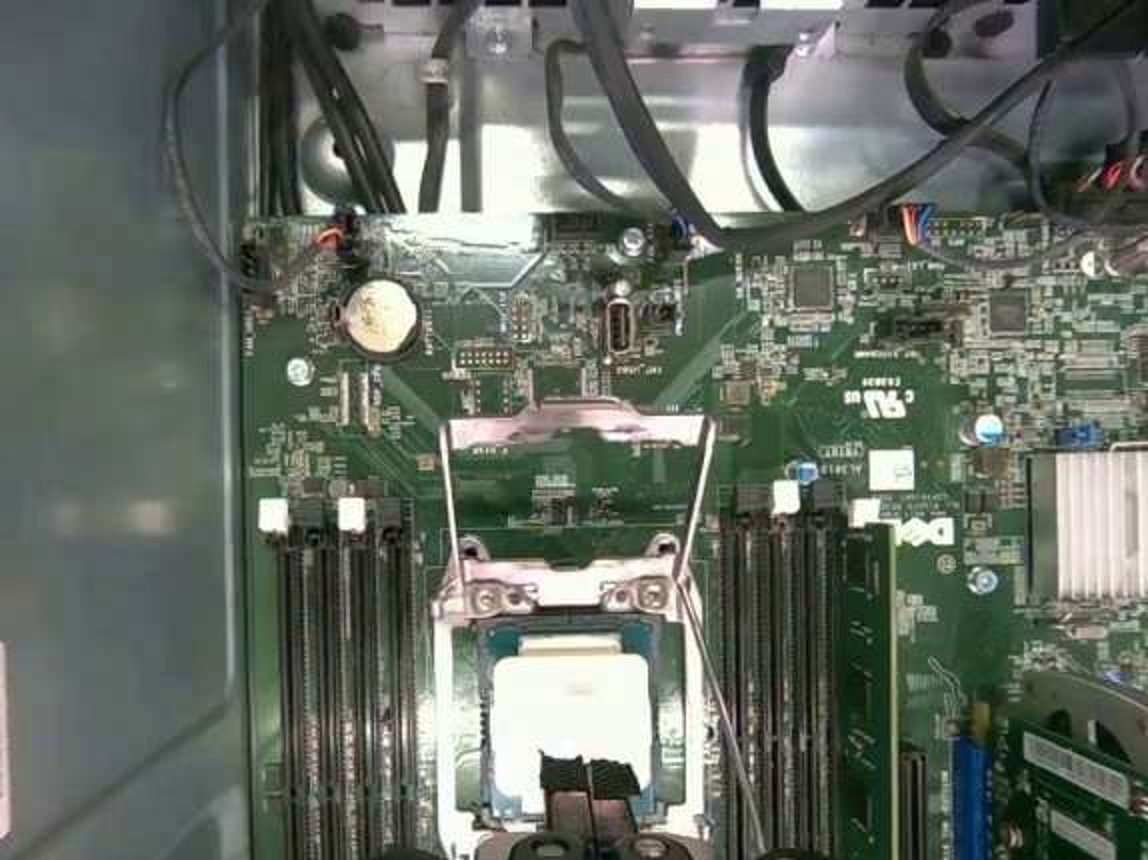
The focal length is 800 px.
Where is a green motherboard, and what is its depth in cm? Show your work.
Location: (871, 411)
Endpoints: (246, 563), (1068, 574)
Apparent span = √((1068 - 246)² + (574 - 563)²) = 822 px
Physical span ≈ 23.2 cm
Depth = focal length · physical span / apparent span = 800 · 23.2 / 822 = 22.6 cm
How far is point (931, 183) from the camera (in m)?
0.243
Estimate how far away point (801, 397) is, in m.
0.230
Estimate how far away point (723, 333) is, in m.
0.229
